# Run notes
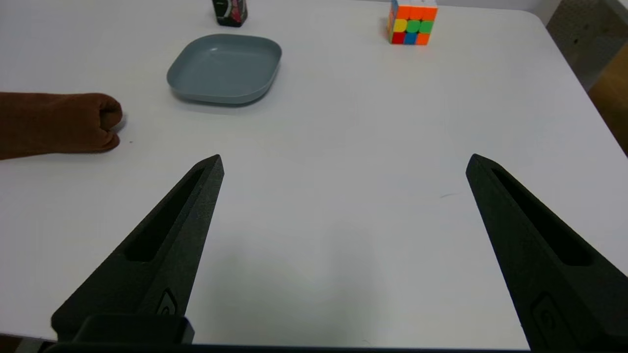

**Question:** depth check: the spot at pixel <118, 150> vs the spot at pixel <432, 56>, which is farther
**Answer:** I think the spot at pixel <432, 56>.

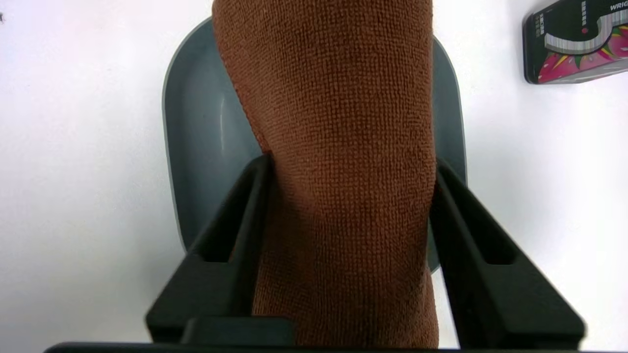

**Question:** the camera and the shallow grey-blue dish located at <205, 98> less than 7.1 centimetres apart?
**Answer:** no

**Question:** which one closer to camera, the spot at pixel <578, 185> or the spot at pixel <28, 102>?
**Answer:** Pretty sure it's the spot at pixel <28, 102>.

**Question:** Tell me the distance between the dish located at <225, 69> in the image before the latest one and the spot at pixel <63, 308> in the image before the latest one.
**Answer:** Best guess: 41.4 centimetres.

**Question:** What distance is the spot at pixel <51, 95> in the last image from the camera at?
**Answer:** 14.1 centimetres or so.

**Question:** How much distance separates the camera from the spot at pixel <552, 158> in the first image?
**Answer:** It's about 34.1 centimetres away.

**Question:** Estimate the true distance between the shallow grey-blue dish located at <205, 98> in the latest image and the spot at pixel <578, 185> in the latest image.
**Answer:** It's about 24.5 centimetres.

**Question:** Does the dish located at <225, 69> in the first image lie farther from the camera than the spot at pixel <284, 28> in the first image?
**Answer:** no

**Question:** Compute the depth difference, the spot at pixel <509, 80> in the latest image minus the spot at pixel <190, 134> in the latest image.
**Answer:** Around 5.5 centimetres deeper.

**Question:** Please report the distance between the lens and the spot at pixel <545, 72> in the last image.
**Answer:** Its depth is about 18.7 centimetres.

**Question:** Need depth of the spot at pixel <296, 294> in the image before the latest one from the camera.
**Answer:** 25.3 centimetres or so.

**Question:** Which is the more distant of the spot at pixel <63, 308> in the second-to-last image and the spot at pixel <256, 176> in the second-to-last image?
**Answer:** My answer is the spot at pixel <256, 176> in the second-to-last image.

